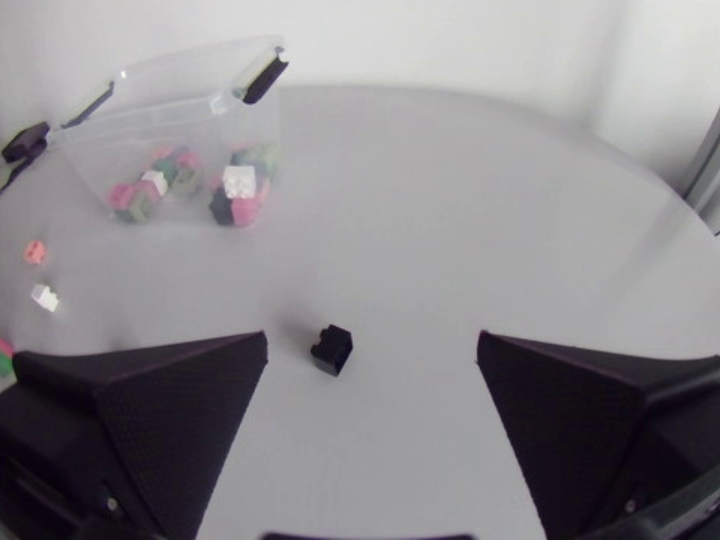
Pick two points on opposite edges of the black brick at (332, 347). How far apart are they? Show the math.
Physical span ≈ 3.7 cm
Edge pixels: (321, 368), (343, 328)
Span in the image = √((343 − 321)² + (368 − 328)²) = 46 px
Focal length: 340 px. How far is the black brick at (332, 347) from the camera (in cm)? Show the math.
Depth = focal length × physical span / span in the image = 340 × 3.7 / 46 = 27.3 cm
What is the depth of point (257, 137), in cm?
35.0
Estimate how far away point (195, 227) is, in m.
0.381
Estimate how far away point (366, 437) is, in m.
0.241
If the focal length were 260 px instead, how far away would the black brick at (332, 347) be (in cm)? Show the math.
Depth = focal length × physical span / span in the image = 260 × 3.7 / 46 = 20.9 cm
